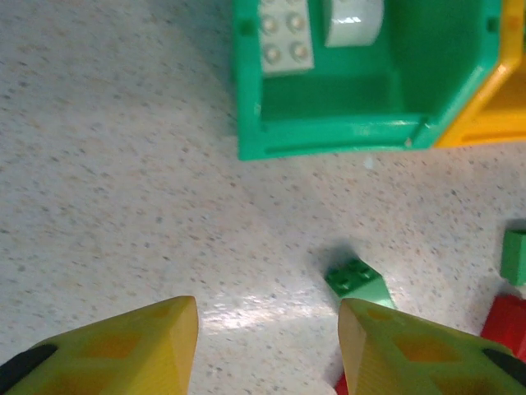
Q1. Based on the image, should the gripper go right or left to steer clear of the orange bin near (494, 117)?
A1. left

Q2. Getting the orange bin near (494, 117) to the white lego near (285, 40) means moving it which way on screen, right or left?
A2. left

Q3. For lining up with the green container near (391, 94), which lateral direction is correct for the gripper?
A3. right

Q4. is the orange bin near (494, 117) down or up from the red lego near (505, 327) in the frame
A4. up

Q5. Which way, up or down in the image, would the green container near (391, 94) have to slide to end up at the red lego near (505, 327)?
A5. down

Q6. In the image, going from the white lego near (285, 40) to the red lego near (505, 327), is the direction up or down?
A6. down

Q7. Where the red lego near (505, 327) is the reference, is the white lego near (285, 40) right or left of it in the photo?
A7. left

